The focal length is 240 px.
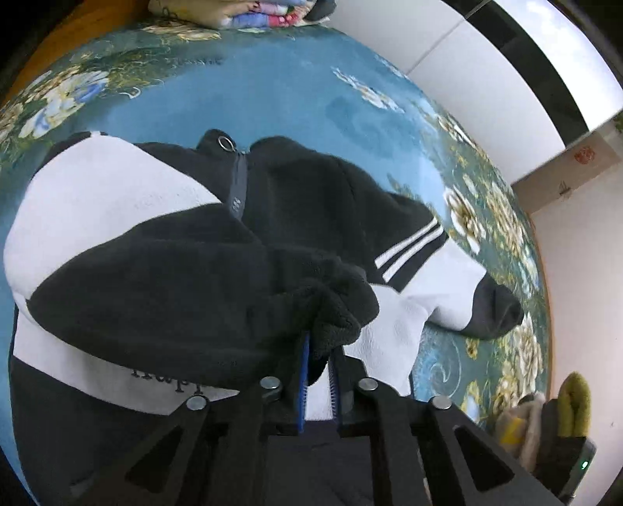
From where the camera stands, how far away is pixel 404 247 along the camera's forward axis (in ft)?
0.89

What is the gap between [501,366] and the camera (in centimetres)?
34.6

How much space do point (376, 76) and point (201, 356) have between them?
2.868ft

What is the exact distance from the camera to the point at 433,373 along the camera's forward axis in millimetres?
259

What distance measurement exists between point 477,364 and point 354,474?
27.4 centimetres

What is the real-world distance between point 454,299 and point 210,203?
0.29 meters

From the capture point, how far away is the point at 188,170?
0.17m

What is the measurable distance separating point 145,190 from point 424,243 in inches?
12.23

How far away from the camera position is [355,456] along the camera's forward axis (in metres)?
0.17

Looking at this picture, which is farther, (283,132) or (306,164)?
(283,132)

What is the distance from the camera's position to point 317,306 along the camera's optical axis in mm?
135

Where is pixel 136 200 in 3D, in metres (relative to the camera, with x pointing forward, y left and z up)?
(0.134, 0.131, 0.053)

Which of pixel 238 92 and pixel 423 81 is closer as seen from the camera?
pixel 238 92

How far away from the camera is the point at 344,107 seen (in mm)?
389

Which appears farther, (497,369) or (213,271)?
(497,369)

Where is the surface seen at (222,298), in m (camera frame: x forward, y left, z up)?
(0.136, 0.056, -0.015)

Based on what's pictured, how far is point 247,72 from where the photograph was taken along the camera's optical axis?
0.32 meters
